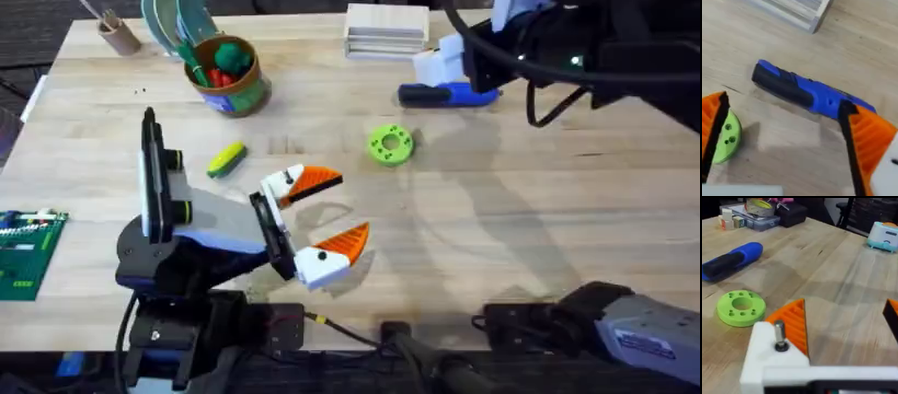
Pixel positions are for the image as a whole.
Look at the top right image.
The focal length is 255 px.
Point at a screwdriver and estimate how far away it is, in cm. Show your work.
Pixel: (810, 93)
Edge pixels: (807, 109), (818, 81)
Size in the image = sqrt((818 - 807)^2 + (109 - 81)^2) = 30 px
True size ≈ 4.7 cm
Distance = focal length * true size / size in the image = 255 * 4.7 / 30 = 40.0 cm
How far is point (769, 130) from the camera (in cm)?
39.8
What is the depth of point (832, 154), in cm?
39.7
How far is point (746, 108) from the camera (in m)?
0.403
